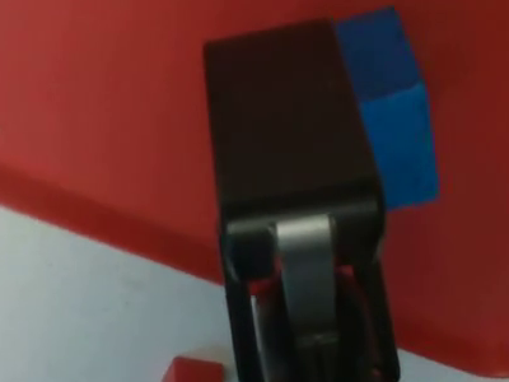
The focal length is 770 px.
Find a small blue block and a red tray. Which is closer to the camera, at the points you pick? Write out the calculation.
Small blue block: pixel (381, 64), depth ≈ 24.1 cm
Red tray: pixel (41, 91), depth ≈ 29.4 cm
Compare the depths: 24.1 < 29.4
Answer: small blue block
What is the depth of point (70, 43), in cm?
27.8
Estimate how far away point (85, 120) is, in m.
0.30
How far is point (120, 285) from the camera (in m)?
0.38
